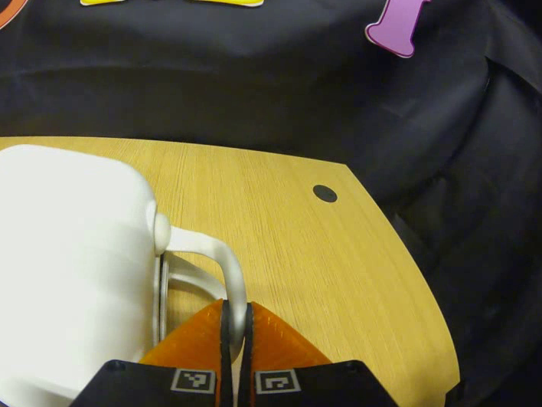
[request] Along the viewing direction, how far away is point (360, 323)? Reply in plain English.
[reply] I'd say 27.7 centimeters.
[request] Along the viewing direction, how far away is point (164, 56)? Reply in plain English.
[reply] I'd say 30.9 centimeters.
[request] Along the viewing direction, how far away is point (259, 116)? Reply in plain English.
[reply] I'd say 44.6 centimeters.
